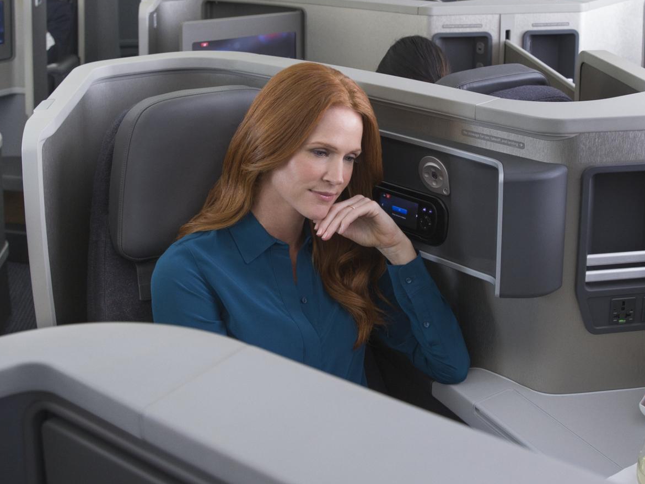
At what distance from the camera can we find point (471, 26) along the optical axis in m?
3.06

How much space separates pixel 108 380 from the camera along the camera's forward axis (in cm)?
67

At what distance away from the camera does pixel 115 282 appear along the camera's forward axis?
194cm

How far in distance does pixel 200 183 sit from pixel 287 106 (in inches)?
12.6

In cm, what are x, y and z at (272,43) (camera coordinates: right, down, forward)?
(-18, -71, 354)

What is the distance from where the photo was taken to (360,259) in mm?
1874

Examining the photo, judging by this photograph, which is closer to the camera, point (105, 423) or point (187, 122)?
point (105, 423)

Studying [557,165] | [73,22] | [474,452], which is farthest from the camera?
[73,22]

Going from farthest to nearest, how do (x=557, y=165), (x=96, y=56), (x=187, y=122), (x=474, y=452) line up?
(x=96, y=56) → (x=187, y=122) → (x=557, y=165) → (x=474, y=452)

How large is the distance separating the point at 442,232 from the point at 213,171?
0.48m

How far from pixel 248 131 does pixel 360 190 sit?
24 centimetres

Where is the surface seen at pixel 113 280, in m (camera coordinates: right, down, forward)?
(-0.41, 0.07, 1.94)

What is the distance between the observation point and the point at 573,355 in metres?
1.71

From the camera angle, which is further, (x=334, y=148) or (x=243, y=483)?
(x=334, y=148)

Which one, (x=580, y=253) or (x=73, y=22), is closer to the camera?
(x=580, y=253)

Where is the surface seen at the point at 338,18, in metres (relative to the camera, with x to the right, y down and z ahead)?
(0.06, -0.78, 3.44)

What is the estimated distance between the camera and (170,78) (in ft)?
7.58

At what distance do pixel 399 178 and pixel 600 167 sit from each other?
411mm

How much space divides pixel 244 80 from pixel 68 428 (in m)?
1.62

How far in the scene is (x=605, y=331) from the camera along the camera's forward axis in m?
1.68

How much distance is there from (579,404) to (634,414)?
9 cm

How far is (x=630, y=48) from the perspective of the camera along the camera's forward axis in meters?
3.58

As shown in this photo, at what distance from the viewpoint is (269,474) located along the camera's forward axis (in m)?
0.56
